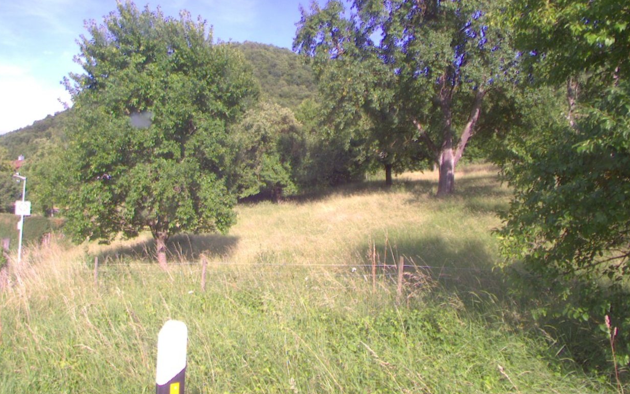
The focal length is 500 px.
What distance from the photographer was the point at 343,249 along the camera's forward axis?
16371 millimetres

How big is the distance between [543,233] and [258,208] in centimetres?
3051

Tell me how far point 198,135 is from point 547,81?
9792 mm

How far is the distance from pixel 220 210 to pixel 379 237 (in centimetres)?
672

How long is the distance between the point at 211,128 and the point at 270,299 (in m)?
7.90

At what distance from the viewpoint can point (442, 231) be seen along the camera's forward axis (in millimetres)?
17251

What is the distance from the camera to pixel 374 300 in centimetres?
728

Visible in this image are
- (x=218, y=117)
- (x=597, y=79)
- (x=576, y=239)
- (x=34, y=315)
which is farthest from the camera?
(x=218, y=117)

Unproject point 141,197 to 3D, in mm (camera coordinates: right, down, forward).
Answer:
(-4496, -7, 12532)

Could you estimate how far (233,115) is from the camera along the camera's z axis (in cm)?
1444

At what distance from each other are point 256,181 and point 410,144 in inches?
476

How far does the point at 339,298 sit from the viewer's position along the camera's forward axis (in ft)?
25.3

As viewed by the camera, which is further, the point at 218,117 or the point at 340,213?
the point at 340,213

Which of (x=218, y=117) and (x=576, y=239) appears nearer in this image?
(x=576, y=239)

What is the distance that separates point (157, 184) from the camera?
12.5m

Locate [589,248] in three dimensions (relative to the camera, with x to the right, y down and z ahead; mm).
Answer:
(2984, 556, 5830)

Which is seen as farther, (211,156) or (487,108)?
(487,108)

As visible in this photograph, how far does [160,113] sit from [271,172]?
22.4 m

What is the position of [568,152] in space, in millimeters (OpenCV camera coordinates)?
(2518, -423, 5353)

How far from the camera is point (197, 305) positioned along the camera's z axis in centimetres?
740

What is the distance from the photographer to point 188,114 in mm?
13021

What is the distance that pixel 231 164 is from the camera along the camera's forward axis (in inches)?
636

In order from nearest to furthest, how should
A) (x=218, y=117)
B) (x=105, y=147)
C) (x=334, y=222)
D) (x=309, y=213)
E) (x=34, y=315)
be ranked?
(x=34, y=315) → (x=105, y=147) → (x=218, y=117) → (x=334, y=222) → (x=309, y=213)
